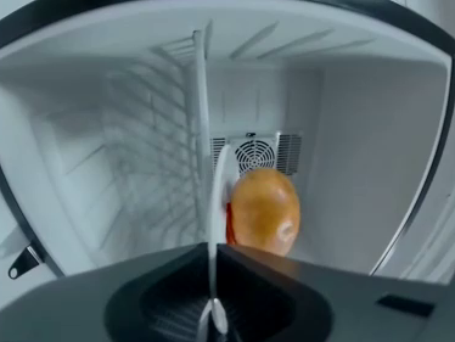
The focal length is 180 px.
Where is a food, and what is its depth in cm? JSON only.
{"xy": [263, 218], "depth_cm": 13.9}
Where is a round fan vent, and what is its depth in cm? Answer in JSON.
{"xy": [256, 153], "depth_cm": 34.0}
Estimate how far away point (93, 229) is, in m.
0.226
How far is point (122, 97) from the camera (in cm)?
28.4
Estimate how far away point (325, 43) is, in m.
0.131
